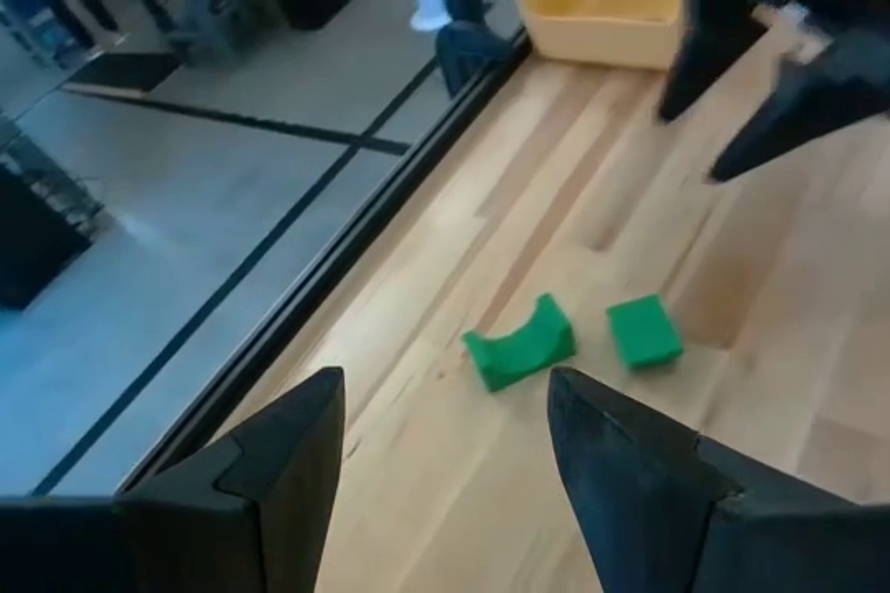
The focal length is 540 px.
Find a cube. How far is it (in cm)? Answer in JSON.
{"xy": [643, 330], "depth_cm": 29.5}
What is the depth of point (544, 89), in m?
0.499
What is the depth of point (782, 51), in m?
0.416
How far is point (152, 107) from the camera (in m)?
3.292
